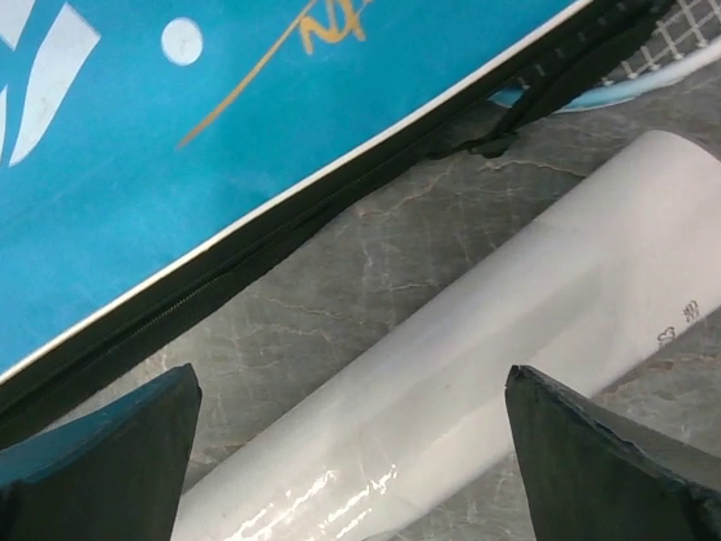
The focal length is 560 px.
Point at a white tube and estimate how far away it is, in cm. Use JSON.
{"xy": [652, 243], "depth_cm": 19.6}
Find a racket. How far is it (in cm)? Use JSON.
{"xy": [706, 26], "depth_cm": 21.3}
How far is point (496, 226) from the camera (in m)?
0.243
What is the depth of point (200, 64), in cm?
21.3
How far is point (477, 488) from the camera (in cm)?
26.8
